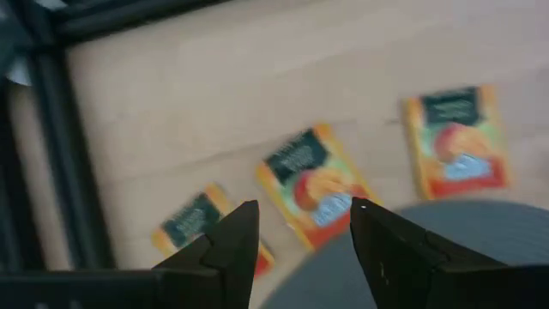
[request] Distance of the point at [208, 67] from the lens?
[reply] From the viewpoint of this photo, the point at [208, 67] is 8.5 inches away.
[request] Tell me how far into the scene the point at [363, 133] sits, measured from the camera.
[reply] Seen from the camera, the point at [363, 133] lies at a depth of 8.3 inches.
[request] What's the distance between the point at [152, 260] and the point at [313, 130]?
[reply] As the crow flies, the point at [152, 260] to the point at [313, 130] is 6.3 inches.
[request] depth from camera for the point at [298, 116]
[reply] The distance from the camera to the point at [298, 116] is 8.4 inches.
